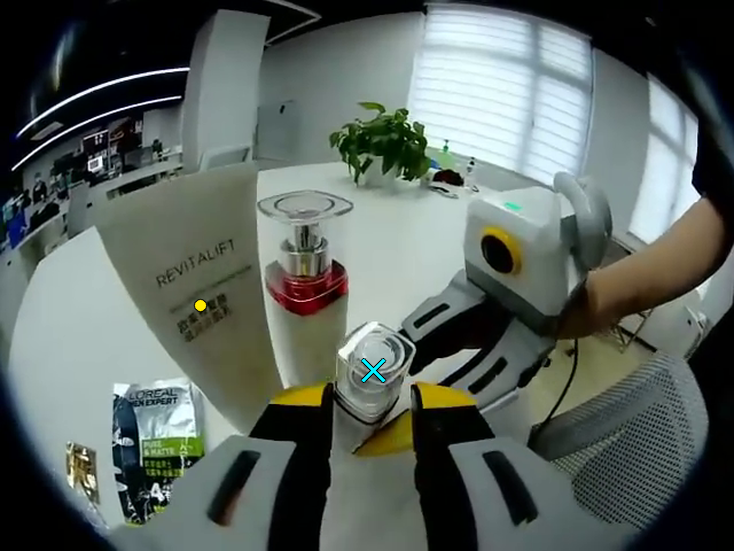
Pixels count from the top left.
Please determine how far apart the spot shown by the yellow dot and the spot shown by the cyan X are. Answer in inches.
2.9
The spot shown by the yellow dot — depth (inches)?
2.7
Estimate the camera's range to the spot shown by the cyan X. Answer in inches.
3.8
